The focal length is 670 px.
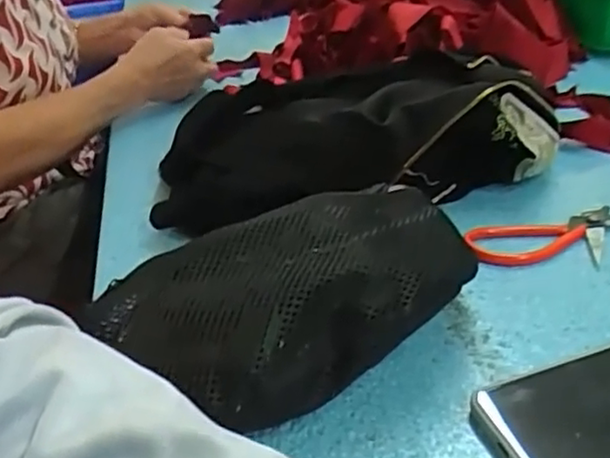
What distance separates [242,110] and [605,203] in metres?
0.31

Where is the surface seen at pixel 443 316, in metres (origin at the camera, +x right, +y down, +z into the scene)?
(0.091, 0.057, 0.441)

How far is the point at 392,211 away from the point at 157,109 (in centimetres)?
43.4

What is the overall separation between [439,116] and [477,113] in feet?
0.10

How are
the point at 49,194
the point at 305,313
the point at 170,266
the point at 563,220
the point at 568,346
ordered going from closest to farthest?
the point at 305,313 < the point at 170,266 < the point at 568,346 < the point at 563,220 < the point at 49,194

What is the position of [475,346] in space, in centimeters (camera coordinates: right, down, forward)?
(10.6, 7.3, 41.9)

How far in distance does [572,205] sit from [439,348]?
0.660 ft

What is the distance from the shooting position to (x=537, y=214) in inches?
20.96

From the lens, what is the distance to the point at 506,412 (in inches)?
14.35

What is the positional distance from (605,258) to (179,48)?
0.51 meters

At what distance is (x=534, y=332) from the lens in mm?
425

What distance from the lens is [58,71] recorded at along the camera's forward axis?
799 millimetres

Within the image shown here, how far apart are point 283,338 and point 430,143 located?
248mm

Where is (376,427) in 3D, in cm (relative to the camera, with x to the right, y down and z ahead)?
(3.9, 10.9, 37.1)

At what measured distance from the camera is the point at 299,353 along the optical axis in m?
0.34

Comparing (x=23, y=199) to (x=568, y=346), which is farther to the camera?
(x=23, y=199)

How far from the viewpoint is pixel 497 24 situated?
0.61 meters

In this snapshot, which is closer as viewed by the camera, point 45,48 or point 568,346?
point 568,346

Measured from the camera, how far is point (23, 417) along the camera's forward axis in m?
0.23

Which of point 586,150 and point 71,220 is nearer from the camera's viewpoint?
point 586,150

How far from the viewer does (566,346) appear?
1.355 feet

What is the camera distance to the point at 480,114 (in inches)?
20.72

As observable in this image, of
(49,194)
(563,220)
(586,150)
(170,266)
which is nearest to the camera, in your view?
(170,266)
